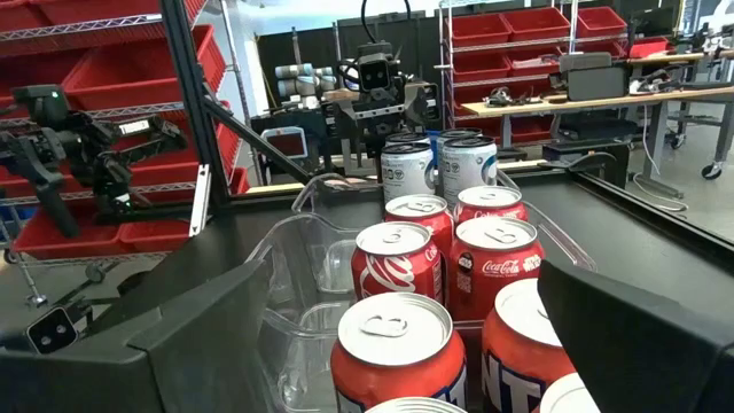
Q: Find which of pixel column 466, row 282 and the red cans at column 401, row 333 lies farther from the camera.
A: pixel column 466, row 282
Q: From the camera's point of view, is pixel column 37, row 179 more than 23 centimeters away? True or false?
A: true
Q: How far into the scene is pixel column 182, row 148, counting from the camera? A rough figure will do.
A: 101 centimeters
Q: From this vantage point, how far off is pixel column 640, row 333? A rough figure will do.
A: 7 centimeters
